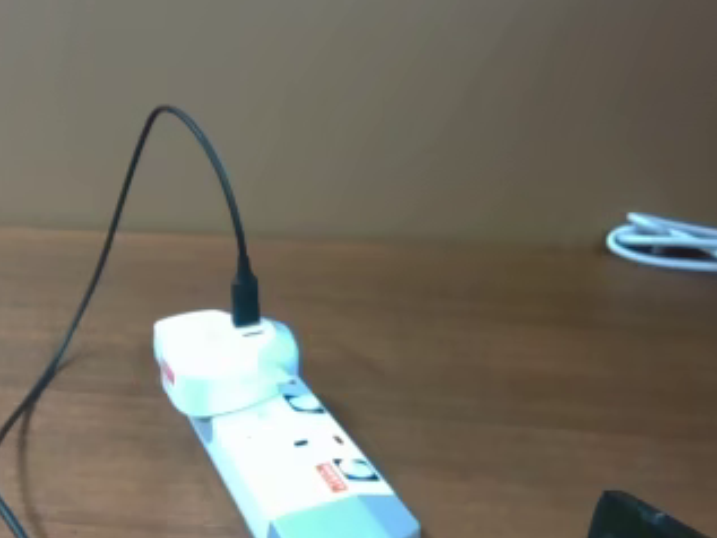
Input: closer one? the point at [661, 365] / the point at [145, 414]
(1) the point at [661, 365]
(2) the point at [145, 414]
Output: (2) the point at [145, 414]
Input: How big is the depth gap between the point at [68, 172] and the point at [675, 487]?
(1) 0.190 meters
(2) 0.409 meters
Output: (1) 0.190 meters
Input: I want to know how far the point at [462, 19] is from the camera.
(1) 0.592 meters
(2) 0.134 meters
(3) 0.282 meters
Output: (1) 0.592 meters
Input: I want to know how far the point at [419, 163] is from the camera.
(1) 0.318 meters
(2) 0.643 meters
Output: (2) 0.643 meters
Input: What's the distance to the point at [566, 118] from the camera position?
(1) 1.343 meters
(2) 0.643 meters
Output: (2) 0.643 meters
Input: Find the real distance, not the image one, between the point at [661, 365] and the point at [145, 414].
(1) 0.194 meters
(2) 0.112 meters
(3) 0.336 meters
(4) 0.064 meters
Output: (3) 0.336 meters
